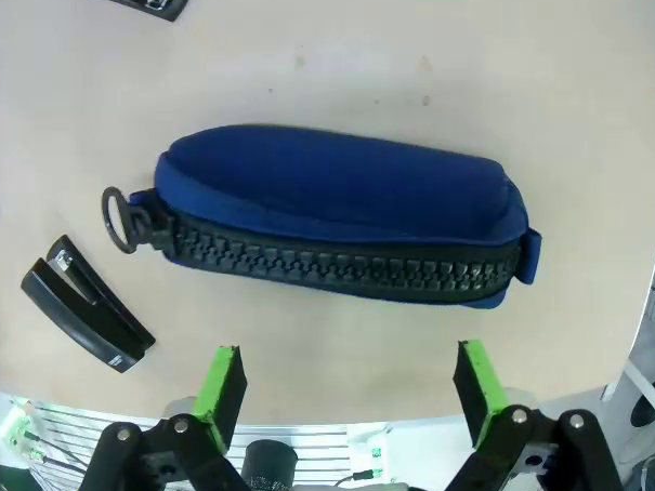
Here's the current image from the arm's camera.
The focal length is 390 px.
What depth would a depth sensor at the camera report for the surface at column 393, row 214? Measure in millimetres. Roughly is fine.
189 mm
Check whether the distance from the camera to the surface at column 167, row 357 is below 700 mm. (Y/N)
Y
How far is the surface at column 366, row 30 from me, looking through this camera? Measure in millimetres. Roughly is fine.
218 mm
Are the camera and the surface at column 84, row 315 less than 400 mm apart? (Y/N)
Y
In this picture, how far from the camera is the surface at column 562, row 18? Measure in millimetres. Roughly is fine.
204 mm
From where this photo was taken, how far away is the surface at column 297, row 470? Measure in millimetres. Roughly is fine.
554 mm
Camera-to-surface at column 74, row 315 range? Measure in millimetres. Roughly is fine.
250 mm
